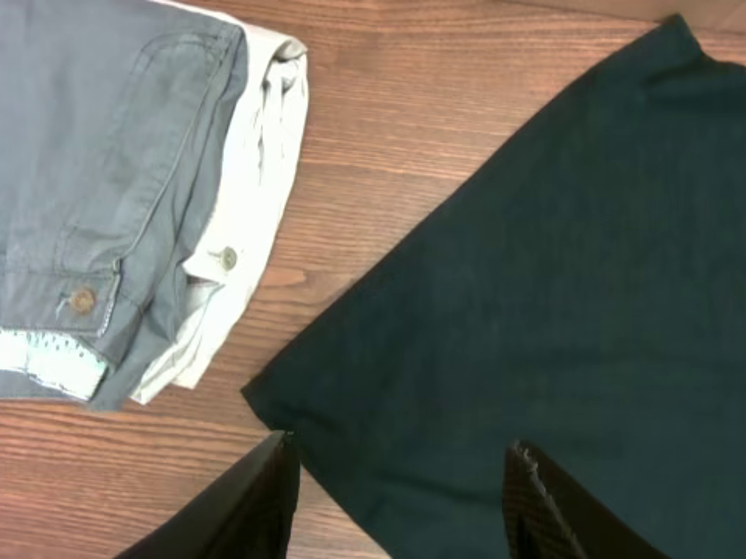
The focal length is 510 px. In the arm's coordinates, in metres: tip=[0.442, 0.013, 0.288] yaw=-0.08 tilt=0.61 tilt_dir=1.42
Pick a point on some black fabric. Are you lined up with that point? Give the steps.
Black fabric: at (628, 311)
Going straight down, the gripper lands at: (381, 384)
Error right in the image ≈ 0.195 m
Error up in the image ≈ 0.059 m
Image right, in the arm's axes = (cos(yaw), sin(yaw)) = (cos(-0.08), sin(-0.08)) = (0.997, -0.080)
Image up, in the arm's axes = (-sin(yaw), cos(yaw)) = (0.080, 0.997)
Move = error right × image right + error up × image up = 0.195 × (0.997, -0.080) + 0.059 × (0.080, 0.997) = (0.199, 0.043) m
New position = tip + move = (0.442, 0.013) + (0.199, 0.043) = (0.641, 0.056) m
Distance to move = √(0.199² + 0.043²) = 0.204 m
Lined up (within 0.02 m)? 0.204 ≥ 0.02, so no
